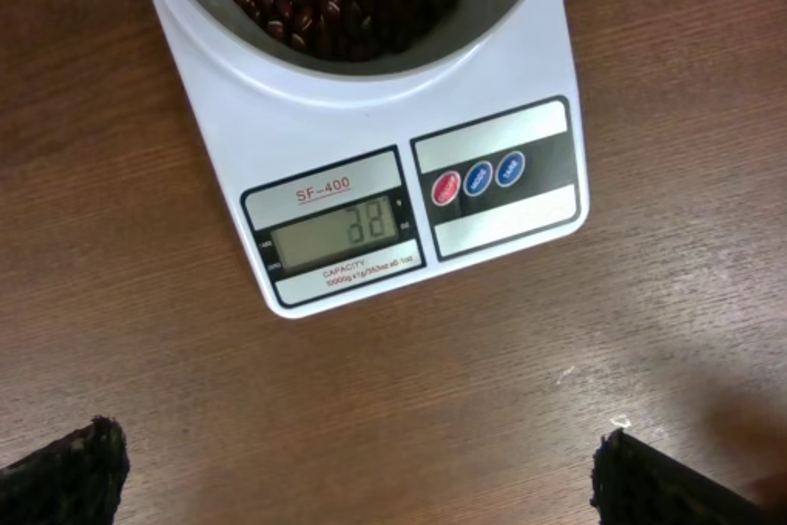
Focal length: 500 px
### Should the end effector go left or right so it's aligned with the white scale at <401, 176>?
I'm going with right.

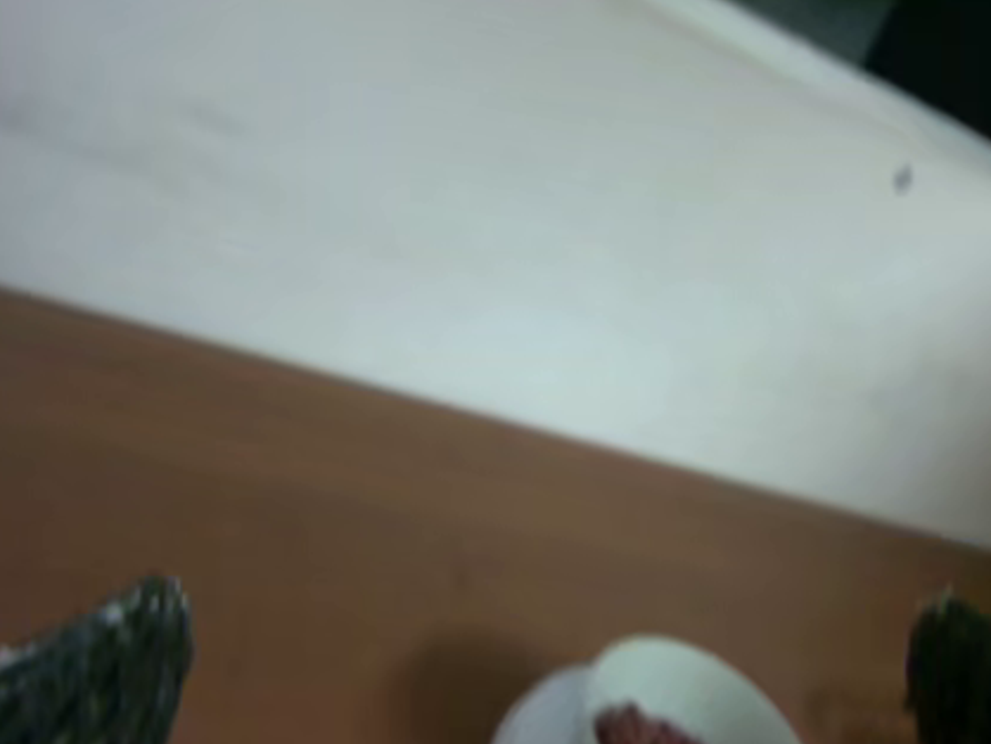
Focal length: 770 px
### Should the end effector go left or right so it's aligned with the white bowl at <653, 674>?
I'm going with right.

